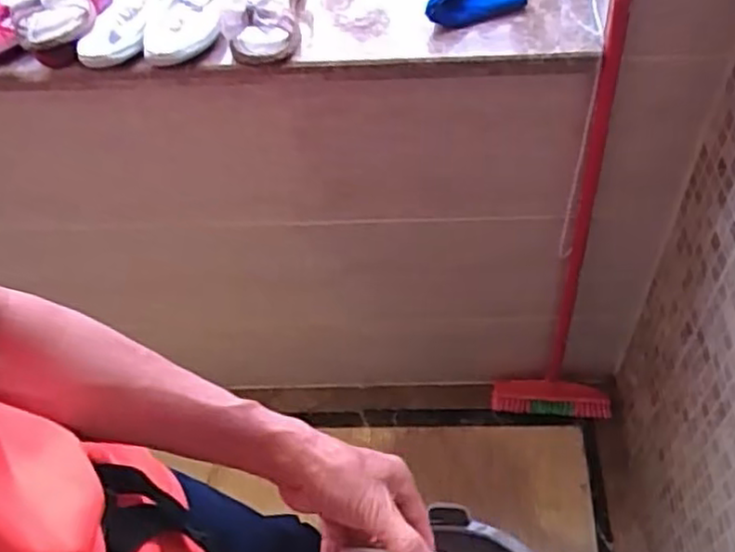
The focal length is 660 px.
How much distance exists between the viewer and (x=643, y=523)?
3.913 ft

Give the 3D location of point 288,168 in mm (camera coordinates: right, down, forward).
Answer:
(-108, -153, 944)

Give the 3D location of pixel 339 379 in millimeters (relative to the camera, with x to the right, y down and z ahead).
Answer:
(-55, 225, 1503)

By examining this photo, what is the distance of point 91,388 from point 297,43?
1.562 ft

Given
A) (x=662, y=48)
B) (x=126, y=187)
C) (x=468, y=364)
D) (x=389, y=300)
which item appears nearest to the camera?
(x=662, y=48)

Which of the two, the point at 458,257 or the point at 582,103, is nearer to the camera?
the point at 582,103

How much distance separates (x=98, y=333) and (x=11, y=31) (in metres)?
0.523

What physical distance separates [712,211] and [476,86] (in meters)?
0.349

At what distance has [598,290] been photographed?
3.700 ft

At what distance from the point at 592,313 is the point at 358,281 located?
432mm

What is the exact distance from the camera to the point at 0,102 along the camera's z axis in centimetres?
85.1

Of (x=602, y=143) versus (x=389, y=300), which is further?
(x=389, y=300)

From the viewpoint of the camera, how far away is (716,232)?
80.1cm

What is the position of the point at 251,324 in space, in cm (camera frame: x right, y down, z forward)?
(-22.6, 9.4, 137.3)

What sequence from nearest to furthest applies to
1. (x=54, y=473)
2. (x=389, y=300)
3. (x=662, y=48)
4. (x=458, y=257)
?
(x=54, y=473)
(x=662, y=48)
(x=458, y=257)
(x=389, y=300)

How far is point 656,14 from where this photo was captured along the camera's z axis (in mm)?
709

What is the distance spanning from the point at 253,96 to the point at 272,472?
0.489 meters

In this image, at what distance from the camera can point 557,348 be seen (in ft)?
4.324

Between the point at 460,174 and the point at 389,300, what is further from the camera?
the point at 389,300

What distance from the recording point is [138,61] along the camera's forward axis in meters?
0.757

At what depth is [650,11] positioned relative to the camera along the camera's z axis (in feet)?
2.324

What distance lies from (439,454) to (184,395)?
1.016 m

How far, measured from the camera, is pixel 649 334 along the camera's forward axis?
1.131m
